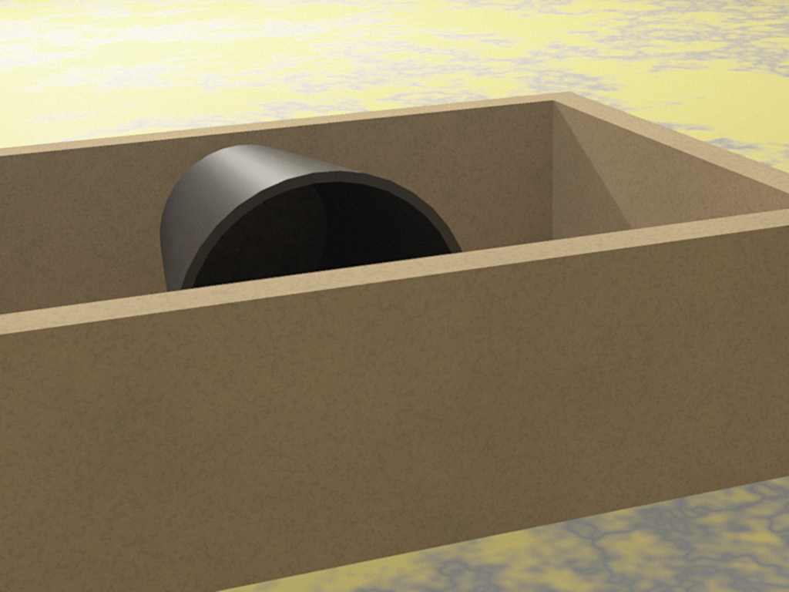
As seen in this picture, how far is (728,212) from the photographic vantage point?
425 mm

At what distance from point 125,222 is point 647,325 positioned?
0.217 meters

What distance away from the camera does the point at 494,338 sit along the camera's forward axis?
344 mm

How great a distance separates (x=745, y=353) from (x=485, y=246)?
18.8 cm

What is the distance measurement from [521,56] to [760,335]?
75.5 centimetres

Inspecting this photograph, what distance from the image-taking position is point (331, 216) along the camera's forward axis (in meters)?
0.474

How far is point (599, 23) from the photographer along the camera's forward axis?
49.64 inches

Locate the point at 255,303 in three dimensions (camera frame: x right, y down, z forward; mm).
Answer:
(-33, 2, 320)

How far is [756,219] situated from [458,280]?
90 millimetres

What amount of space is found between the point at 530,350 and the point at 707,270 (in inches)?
2.08

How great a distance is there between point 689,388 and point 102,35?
103.2cm

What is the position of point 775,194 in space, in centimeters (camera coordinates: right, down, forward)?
(11.2, -3.0, 39.9)

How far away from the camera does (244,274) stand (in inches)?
18.74

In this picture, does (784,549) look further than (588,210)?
No

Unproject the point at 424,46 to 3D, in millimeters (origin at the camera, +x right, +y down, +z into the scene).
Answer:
(26, -213, 1164)

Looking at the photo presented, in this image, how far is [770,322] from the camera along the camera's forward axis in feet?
1.215

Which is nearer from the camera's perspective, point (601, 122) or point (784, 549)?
point (784, 549)

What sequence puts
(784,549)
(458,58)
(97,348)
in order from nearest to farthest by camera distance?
(97,348)
(784,549)
(458,58)

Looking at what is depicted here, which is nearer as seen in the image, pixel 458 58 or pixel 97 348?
pixel 97 348

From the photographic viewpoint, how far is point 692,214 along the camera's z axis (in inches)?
17.56

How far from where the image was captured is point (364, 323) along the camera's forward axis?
331 millimetres

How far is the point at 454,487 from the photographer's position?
1.159 ft

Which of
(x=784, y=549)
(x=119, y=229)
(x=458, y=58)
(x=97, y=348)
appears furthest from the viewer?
(x=458, y=58)
